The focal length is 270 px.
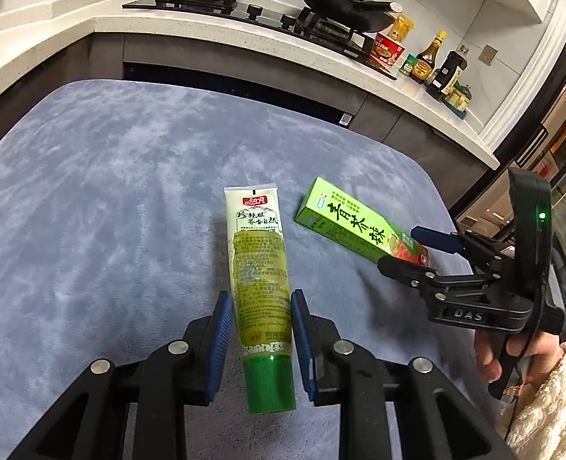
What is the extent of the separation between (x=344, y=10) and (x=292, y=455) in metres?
0.877

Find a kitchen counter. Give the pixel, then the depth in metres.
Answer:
(216,29), 0.412 metres

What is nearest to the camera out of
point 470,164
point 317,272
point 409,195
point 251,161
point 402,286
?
point 317,272

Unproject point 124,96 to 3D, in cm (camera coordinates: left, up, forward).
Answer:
(21.6, 18.6, 28.5)

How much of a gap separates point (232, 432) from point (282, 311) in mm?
95

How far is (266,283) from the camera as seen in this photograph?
0.412ft

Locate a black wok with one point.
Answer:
(345,1)

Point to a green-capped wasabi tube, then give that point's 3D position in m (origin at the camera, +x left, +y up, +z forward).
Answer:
(259,284), at (0.011, -0.026, 0.125)

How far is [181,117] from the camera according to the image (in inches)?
11.40

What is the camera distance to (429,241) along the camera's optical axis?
0.820 ft

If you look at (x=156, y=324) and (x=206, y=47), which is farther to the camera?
(x=206, y=47)

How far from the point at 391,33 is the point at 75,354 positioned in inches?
51.65

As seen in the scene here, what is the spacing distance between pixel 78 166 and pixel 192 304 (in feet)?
0.600

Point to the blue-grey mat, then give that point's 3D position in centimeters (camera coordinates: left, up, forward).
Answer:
[87,207], at (16.6, 2.0, 18.0)

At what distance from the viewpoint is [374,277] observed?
0.244 metres

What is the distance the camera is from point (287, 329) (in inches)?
4.60

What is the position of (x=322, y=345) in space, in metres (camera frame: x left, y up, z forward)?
(-0.014, -0.038, 0.082)

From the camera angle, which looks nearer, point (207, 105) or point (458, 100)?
point (207, 105)

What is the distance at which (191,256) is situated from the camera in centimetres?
19.2

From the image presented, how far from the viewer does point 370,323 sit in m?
0.212

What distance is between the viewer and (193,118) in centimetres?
29.5
